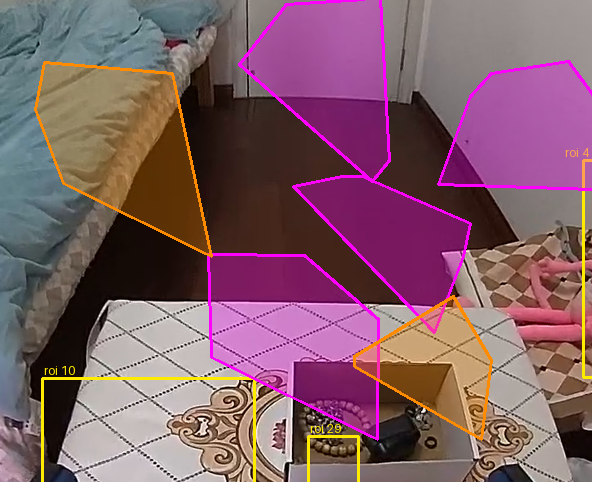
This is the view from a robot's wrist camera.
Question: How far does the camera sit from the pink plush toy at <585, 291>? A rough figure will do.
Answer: 0.9m.

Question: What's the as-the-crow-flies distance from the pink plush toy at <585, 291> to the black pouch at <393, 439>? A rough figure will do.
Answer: 0.7m.

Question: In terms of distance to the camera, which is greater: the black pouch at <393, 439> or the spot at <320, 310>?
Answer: The spot at <320, 310>.

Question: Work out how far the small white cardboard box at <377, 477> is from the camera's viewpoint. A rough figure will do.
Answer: 0.4m.

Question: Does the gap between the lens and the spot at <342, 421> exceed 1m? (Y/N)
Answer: N.

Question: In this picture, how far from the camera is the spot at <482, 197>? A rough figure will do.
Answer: 1.8m.

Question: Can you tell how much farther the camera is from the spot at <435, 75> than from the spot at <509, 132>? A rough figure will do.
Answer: 0.8m.

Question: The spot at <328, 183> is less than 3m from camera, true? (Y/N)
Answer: Y.

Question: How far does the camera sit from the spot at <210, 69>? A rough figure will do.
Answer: 2.5m.

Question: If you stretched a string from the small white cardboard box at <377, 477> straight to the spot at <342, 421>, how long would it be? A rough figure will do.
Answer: 0.1m.

